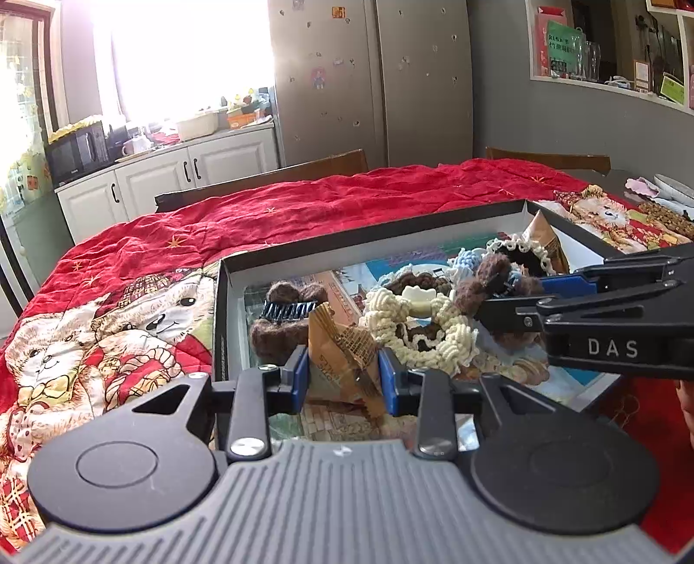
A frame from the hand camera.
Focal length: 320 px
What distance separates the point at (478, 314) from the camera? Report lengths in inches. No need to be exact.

about 7in

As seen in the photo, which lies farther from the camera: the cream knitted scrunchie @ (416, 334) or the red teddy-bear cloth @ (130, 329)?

the red teddy-bear cloth

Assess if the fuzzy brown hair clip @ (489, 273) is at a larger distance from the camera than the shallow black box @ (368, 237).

no

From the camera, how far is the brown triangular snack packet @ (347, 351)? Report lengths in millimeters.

about 145mm

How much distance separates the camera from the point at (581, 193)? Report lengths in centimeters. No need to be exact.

about 42cm

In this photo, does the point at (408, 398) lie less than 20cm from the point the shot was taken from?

yes

